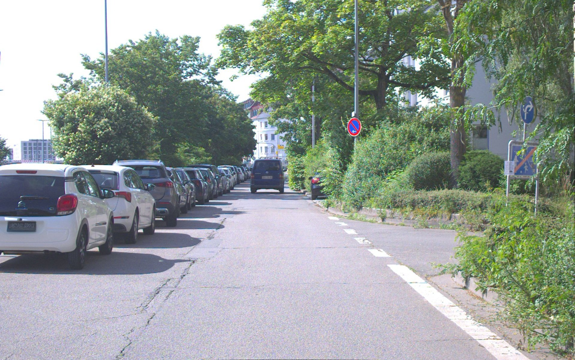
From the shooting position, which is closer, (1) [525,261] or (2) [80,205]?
(1) [525,261]

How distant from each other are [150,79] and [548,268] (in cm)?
4283

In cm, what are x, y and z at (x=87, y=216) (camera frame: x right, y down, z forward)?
(-277, 56, 1435)

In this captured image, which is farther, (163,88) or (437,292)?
(163,88)

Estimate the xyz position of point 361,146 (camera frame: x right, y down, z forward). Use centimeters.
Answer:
(253, -99, 3407)

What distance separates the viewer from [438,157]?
27.6 metres

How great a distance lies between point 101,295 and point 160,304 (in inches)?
44.6

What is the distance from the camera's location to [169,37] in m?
54.7

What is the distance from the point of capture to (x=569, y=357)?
7.36 m

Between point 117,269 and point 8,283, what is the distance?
2.16m

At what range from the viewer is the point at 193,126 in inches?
1958

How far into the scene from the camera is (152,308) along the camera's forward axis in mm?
10828

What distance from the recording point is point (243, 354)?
823cm

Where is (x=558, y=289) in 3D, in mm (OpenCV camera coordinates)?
(2403, 993, 9051)

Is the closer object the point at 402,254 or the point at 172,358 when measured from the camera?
the point at 172,358

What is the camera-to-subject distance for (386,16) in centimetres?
3377

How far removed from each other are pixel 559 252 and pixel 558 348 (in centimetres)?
128

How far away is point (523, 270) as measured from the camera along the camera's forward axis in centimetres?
1046

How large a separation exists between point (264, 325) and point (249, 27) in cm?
2886

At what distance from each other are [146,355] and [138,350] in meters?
0.18

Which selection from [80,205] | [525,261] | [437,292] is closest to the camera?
[525,261]

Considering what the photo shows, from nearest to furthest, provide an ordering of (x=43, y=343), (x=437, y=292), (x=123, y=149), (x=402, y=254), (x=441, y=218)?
1. (x=43, y=343)
2. (x=437, y=292)
3. (x=402, y=254)
4. (x=441, y=218)
5. (x=123, y=149)

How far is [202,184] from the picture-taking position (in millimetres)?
36766
